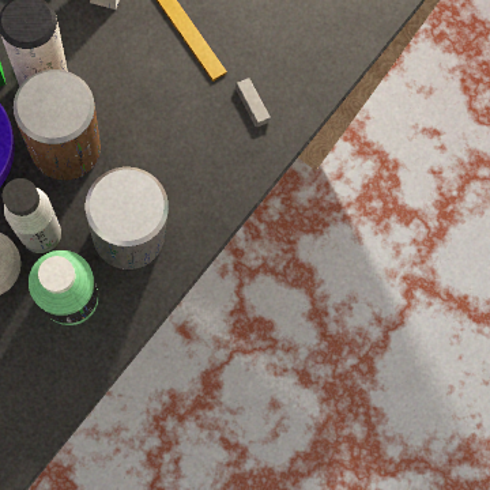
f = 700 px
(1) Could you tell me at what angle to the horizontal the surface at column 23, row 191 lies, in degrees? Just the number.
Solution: 0
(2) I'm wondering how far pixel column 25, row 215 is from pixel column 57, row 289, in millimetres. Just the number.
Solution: 72
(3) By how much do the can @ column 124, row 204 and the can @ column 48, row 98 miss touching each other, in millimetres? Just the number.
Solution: 43
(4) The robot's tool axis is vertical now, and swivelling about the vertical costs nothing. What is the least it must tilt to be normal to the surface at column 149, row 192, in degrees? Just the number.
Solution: 0
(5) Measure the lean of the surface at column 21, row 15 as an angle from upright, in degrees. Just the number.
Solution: 90
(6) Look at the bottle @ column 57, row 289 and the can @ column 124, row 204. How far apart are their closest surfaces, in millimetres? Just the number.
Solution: 21
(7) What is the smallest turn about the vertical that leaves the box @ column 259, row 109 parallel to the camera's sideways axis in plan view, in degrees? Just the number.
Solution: 63
